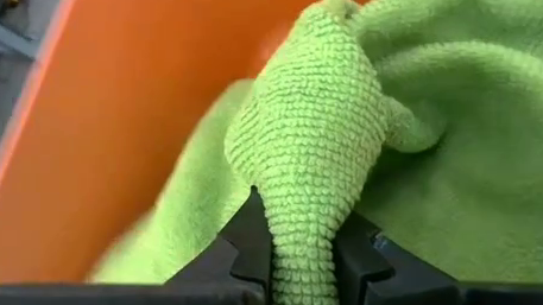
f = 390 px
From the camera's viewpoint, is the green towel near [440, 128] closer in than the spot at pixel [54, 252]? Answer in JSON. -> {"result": true}
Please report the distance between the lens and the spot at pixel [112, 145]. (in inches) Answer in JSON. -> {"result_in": 6.4}
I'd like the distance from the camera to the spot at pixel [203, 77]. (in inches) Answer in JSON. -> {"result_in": 8.0}
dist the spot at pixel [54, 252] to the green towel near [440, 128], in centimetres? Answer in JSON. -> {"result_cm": 14.5}
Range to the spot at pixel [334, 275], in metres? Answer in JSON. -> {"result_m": 0.075}
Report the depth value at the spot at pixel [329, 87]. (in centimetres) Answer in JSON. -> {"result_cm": 8.6}
